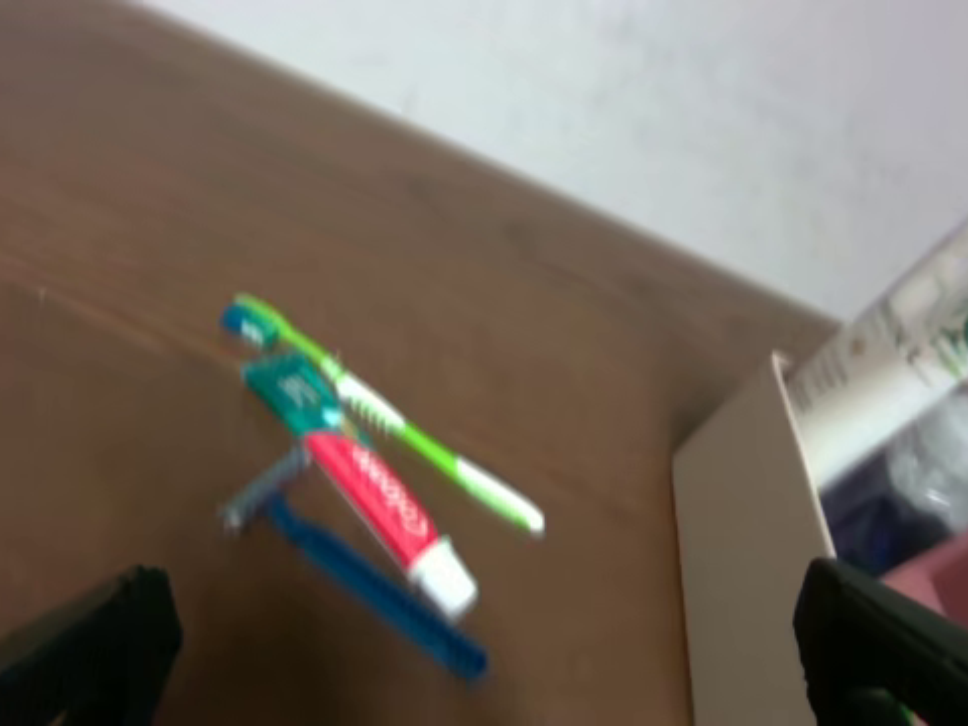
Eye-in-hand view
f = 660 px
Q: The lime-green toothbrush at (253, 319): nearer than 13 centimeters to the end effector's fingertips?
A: no
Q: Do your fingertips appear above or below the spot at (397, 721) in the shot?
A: above
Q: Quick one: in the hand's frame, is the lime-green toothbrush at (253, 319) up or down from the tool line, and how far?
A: down by 5.0 centimeters
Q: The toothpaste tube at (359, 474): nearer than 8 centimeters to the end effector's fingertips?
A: no
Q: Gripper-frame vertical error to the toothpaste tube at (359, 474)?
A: down by 8.8 centimeters
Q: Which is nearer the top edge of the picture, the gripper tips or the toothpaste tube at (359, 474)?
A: the toothpaste tube at (359, 474)
